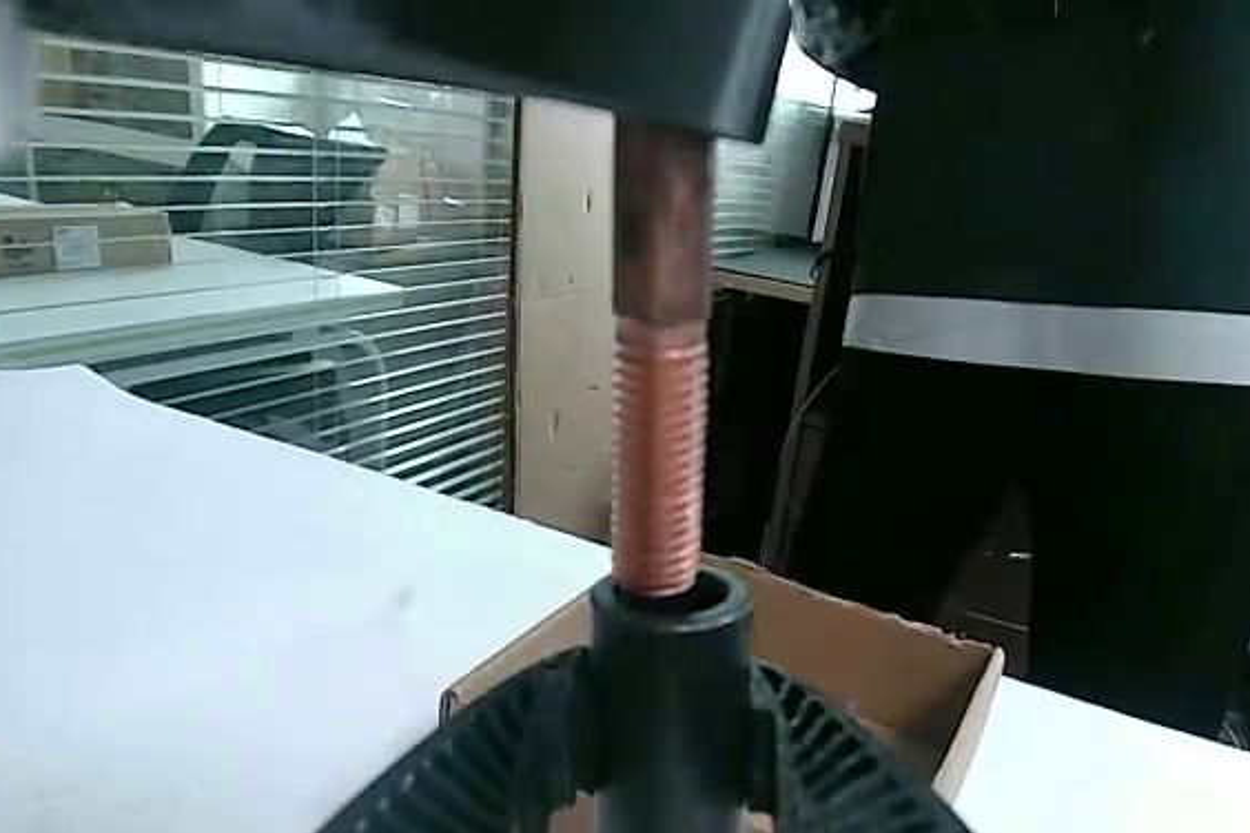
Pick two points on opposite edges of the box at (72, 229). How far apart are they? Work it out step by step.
Actual size ≈ 5.0 cm
Endpoints: (71, 207), (74, 269)
Apparent size = √((74 − 71)² + (269 − 207)²) = 62 px
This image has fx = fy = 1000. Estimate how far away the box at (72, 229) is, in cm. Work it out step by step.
Depth = focal length × actual size ÷ apparent size = 1000 × 5.0 ÷ 62 = 80.6 cm
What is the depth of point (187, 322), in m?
0.865
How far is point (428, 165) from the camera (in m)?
0.979
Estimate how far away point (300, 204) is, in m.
0.934
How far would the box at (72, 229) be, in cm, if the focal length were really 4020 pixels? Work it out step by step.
Depth = focal length × actual size ÷ apparent size = 4020 × 5.0 ÷ 62 = 324.2 cm
